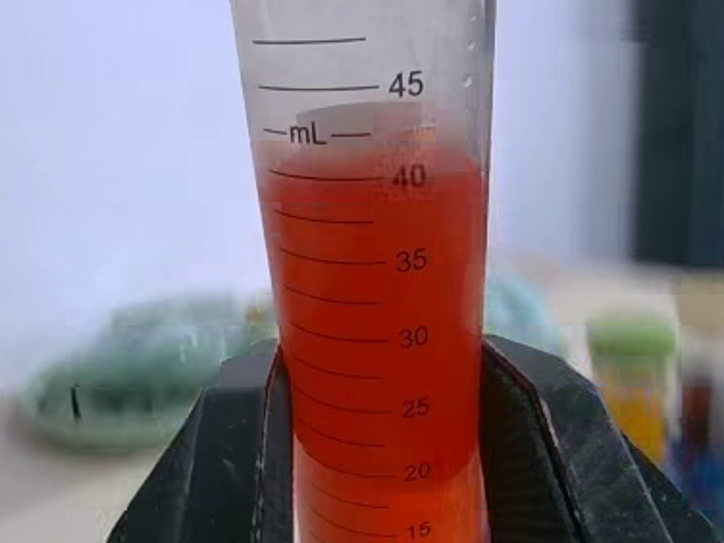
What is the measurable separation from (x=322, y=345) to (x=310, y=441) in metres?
0.015

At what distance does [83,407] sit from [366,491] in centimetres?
45.3

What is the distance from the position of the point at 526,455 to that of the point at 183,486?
3.4 centimetres

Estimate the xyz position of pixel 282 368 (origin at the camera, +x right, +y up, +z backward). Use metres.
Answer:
(-0.010, -0.012, -0.096)

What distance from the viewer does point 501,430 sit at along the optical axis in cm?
8.8

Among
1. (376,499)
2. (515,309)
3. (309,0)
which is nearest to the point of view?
(309,0)

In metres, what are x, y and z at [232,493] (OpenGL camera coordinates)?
(-0.012, -0.020, -0.067)

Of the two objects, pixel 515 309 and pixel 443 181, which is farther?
pixel 515 309

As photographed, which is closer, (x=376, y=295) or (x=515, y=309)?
(x=376, y=295)

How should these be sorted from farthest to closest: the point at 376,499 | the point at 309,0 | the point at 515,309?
the point at 515,309, the point at 376,499, the point at 309,0

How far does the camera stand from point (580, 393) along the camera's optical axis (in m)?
0.081

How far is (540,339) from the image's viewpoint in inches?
22.15

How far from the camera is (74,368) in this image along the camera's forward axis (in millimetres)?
506

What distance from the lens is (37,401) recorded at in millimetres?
502

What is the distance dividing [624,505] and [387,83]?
0.145 feet

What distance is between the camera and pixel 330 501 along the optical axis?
0.317ft

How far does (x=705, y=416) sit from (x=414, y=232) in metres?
0.327

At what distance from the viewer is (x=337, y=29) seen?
7.3cm

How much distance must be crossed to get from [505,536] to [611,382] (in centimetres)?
24.6

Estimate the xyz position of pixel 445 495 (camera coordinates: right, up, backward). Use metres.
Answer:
(0.010, -0.028, -0.095)

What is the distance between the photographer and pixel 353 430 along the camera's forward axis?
0.295 ft

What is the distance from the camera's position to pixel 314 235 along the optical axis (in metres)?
0.082
